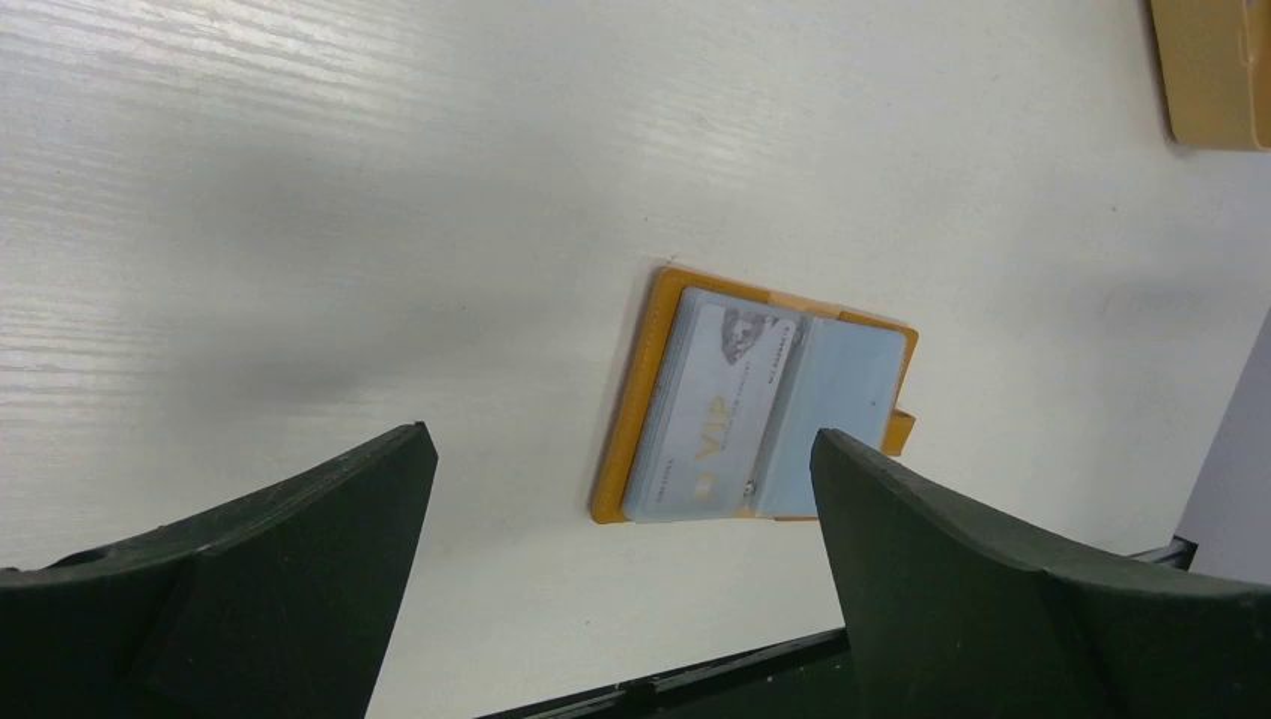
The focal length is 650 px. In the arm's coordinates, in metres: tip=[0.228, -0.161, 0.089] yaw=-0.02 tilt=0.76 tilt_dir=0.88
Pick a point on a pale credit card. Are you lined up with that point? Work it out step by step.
Pale credit card: pixel (739, 343)
Going straight down, the gripper lands at: (505, 346)
Error right in the image: about 0.089 m
Error up in the image: about -0.008 m
Image right, in the arm's axes = (cos(yaw), sin(yaw)) = (cos(-0.02), sin(-0.02)) = (1.000, -0.020)
Image up, in the arm's axes = (-sin(yaw), cos(yaw)) = (0.020, 1.000)
Move = error right * image right + error up * image up = 0.089 * (1.000, -0.020) + (-0.008) * (0.020, 1.000) = (0.089, -0.010) m
Goal = tip + move = (0.228, -0.161) + (0.089, -0.010) = (0.317, -0.171) m
Distance to move = sqrt(0.089^2 + (-0.010)^2) = 0.090 m
Lined up (within 0.02 m)? 0.090 >= 0.02, so no
